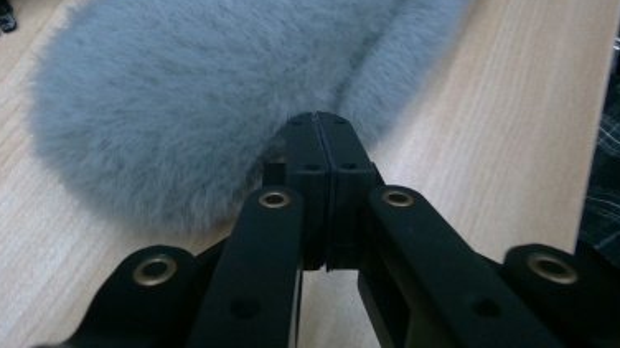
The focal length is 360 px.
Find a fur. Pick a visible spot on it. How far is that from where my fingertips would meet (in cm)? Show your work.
Where the fingertips would meet: at (322, 170), depth ≈ 11.2 cm
Fur: at (233, 40), depth ≈ 11.7 cm
Ahead = object depth - fingertip depth = 11.7 - 11.2 = 0.5 cm
Right of the fingertips ≈ -2.9 cm
Down from the fingertips ≈ -4.2 cm
Straight-line distance = √(ahead² + right² + down²) = √(0.5² + (-2.9)² + (-4.2)²) = 5.1 cm
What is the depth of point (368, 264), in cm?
8.0
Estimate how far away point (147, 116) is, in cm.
10.2
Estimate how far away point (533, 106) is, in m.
0.142
